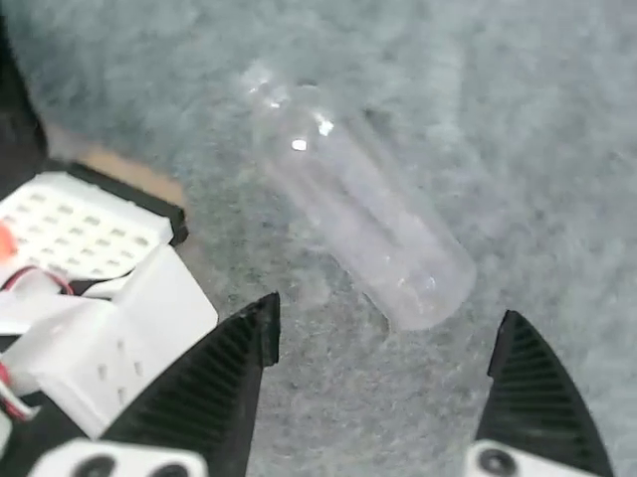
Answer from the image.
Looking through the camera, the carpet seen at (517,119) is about 18.1 cm away.
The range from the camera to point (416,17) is 16.7 cm.
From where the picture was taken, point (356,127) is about 18.4 cm away.
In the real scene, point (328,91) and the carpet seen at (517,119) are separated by 7.6 cm, point to point.
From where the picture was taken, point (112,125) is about 18.9 cm away.
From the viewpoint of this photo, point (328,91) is 17.9 cm away.
